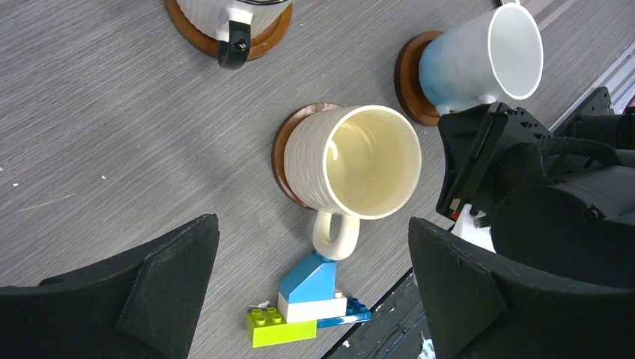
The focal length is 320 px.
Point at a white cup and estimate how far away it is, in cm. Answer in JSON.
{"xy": [353, 147], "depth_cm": 33.4}
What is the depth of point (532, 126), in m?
0.247
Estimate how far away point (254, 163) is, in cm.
31.1
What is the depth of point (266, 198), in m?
0.319
